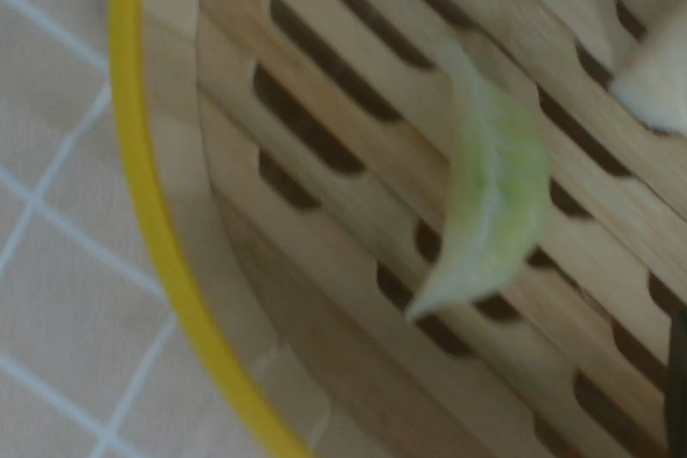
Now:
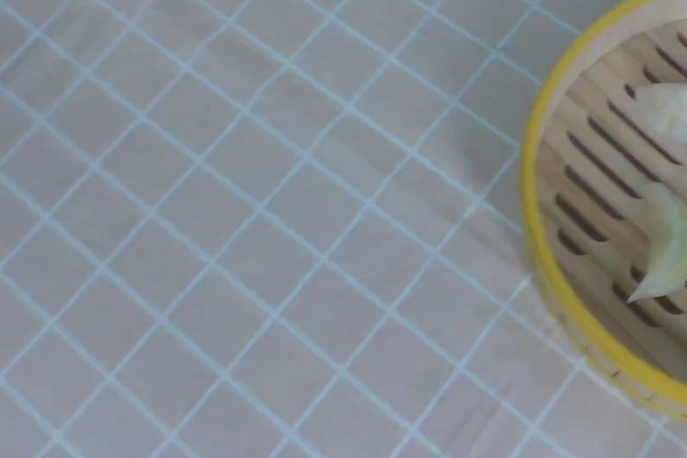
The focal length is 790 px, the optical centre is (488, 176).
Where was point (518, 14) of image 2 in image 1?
out of view
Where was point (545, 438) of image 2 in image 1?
out of view
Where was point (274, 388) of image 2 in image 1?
out of view
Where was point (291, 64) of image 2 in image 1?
out of view
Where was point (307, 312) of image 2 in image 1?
out of view
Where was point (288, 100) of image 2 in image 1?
out of view
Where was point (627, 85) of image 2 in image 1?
out of view
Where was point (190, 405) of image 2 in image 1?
out of view
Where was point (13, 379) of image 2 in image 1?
out of view
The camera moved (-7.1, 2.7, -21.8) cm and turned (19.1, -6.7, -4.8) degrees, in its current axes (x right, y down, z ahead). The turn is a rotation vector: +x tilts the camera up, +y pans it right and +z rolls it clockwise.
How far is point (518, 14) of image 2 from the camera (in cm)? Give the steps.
In image 1: out of view, so can't triangulate
Estimated depth ≈ 47.4 cm
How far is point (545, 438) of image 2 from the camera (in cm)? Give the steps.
In image 1: out of view, so can't triangulate
Estimated depth ≈ 40.0 cm
